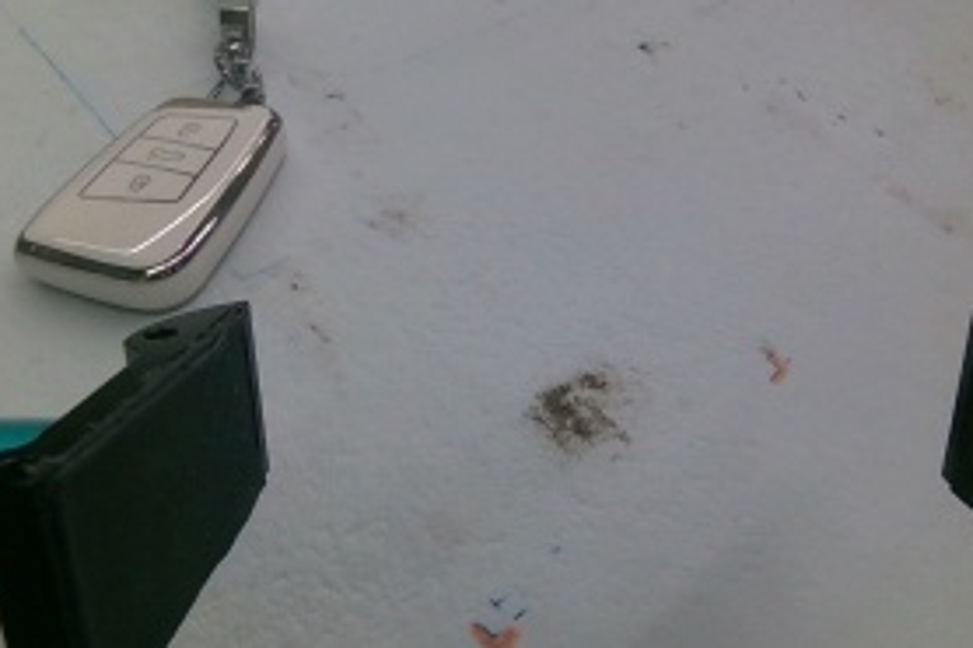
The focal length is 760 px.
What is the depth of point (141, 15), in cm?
24.8
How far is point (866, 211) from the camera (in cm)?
24.0
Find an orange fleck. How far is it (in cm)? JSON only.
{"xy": [495, 642], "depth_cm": 14.4}
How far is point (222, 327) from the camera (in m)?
0.089
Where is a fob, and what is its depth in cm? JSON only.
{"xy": [127, 236], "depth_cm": 17.2}
